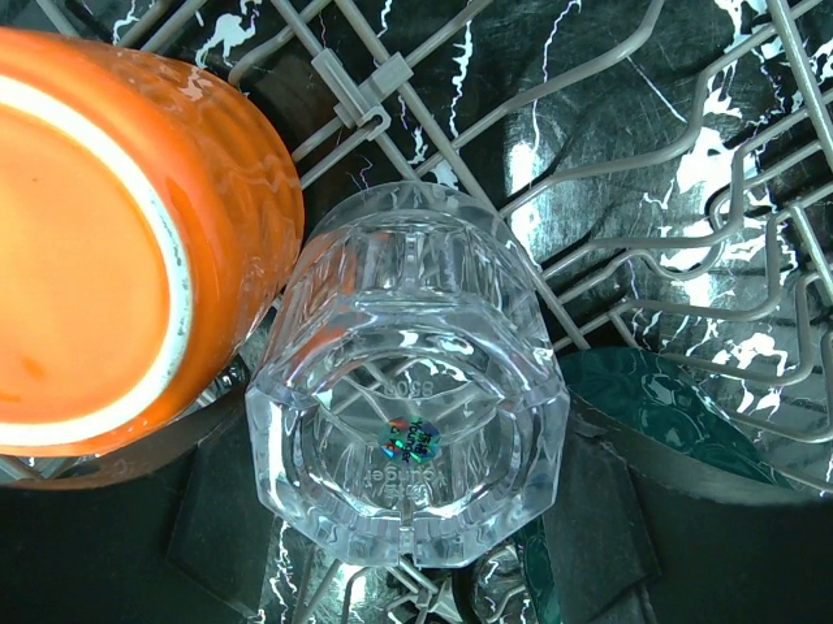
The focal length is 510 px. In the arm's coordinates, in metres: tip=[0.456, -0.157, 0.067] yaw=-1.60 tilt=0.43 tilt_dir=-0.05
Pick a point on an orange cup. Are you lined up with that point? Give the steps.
Orange cup: at (151, 208)
Spot straight below the gripper: (411, 382)
Gap right in the image ≈ -0.048 m
Gap up in the image ≈ 0.059 m
Image right, in the arm's axes = (cos(yaw), sin(yaw)) = (cos(-1.60), sin(-1.60)) = (-0.029, -1.000)
Image up, in the arm's axes = (-sin(yaw), cos(yaw)) = (1.000, -0.029)
Move = gap right · image right + gap up · image up = -0.048 · (-0.029, -1.000) + 0.059 · (1.000, -0.029) = (0.060, 0.046) m
Goal = tip + move = (0.456, -0.157) + (0.060, 0.046) = (0.516, -0.111) m
Distance to move = √(0.060² + 0.046²) = 0.076 m
Lined up (within 0.02 m)? 0.076 ≥ 0.02, so no
